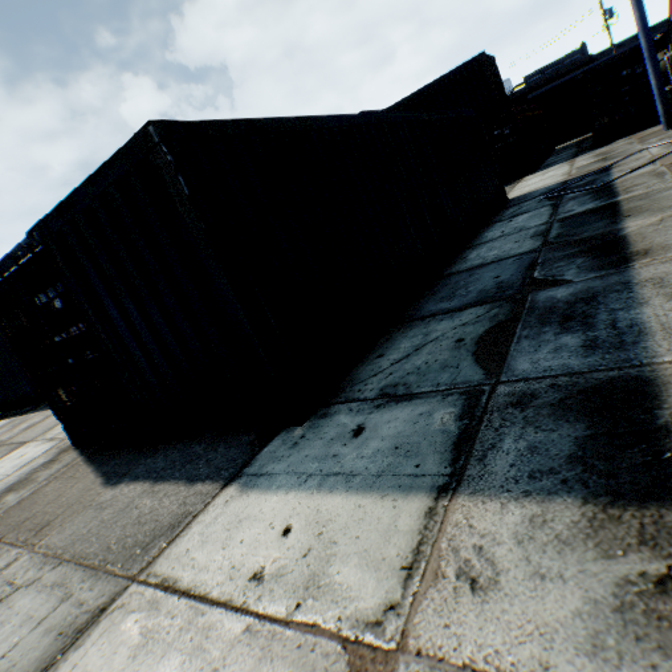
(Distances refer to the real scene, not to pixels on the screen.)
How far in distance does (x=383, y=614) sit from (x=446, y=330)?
11.0 ft

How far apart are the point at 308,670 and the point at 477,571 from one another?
0.83 m

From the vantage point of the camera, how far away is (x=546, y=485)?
7.27 feet

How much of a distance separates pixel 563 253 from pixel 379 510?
15.4 feet

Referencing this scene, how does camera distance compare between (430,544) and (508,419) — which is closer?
(430,544)

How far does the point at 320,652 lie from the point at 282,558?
697mm

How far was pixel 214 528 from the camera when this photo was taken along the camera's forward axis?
322 cm

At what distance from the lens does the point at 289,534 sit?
9.10 feet

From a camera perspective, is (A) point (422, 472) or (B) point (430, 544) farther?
(A) point (422, 472)

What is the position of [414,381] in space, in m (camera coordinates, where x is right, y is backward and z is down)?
(0.75, -4.02, 0.41)

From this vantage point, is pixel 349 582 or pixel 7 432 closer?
pixel 349 582

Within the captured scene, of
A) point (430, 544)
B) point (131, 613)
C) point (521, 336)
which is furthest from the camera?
point (521, 336)

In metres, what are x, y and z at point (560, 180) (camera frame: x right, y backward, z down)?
(6.78, -12.30, -4.71)

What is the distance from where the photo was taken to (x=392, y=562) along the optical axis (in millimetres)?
2215

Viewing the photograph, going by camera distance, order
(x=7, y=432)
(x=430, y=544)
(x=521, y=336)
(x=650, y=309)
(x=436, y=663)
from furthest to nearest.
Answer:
(x=7, y=432) → (x=521, y=336) → (x=650, y=309) → (x=430, y=544) → (x=436, y=663)

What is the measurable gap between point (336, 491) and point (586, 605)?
1640 millimetres

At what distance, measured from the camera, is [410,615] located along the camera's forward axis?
192 cm

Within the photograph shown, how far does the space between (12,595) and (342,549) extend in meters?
2.99

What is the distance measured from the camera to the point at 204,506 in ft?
11.7

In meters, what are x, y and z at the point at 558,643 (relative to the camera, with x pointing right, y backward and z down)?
(0.79, -1.56, 1.08)

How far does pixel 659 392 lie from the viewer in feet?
8.06

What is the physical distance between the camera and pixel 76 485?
215 inches

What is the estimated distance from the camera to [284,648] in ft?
6.73
